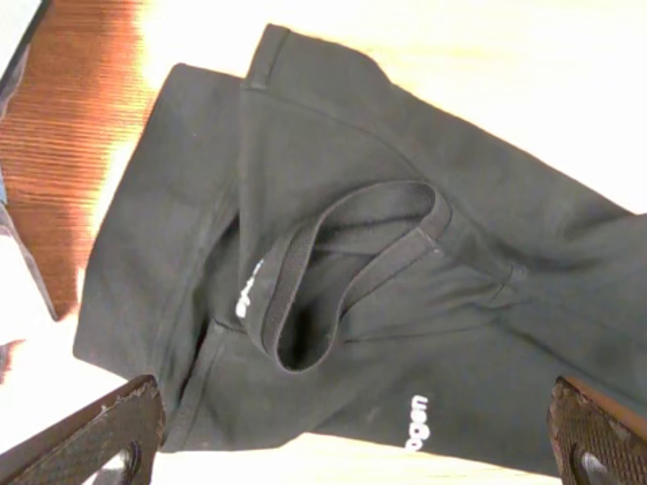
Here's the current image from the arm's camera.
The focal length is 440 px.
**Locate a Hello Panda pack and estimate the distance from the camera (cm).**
no Hello Panda pack in view

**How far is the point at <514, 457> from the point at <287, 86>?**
27.1 centimeters

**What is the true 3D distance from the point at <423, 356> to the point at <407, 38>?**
20.2 centimeters

